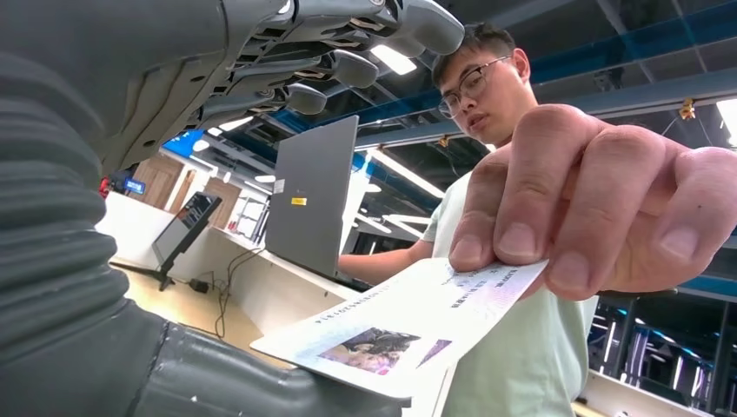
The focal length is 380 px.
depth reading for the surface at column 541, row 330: 64.1 centimeters
